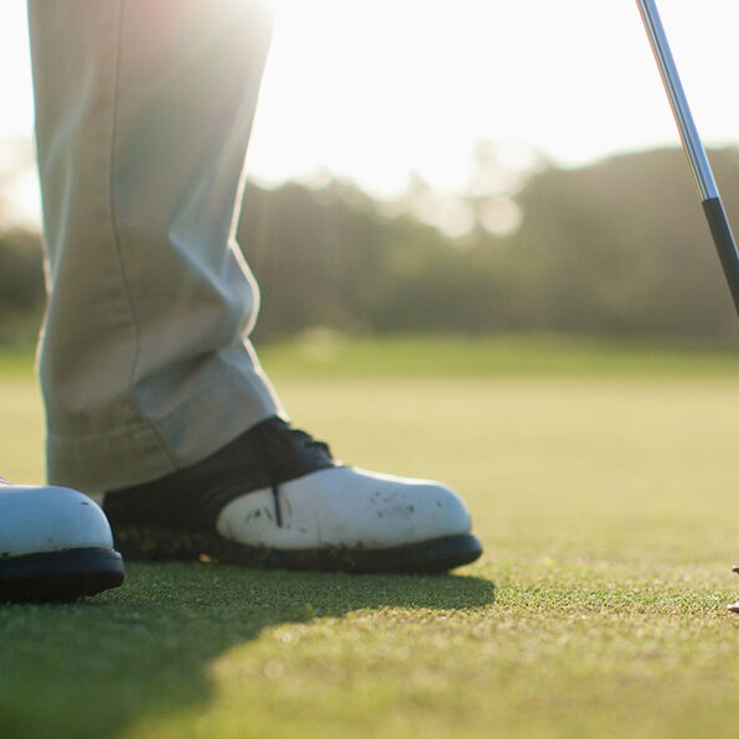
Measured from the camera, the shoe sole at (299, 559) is 1002 mm away.
